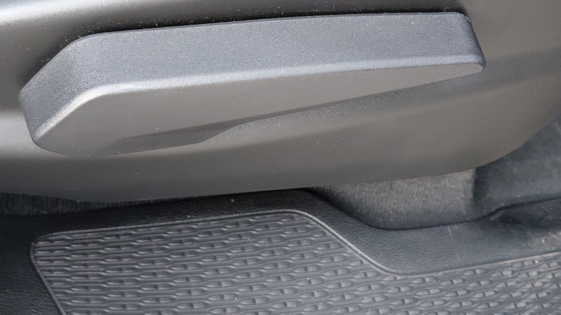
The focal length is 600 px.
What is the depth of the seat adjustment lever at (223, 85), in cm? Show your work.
Edge pixels: (19, 103), (479, 43)
Actual size ≈ 22.3 cm
Apparent size = √((479 − 19)² + (103 − 43)²) = 464 px
Distance = focal length × actual size / apparent size = 600 × 22.3 / 464 = 28.8 cm
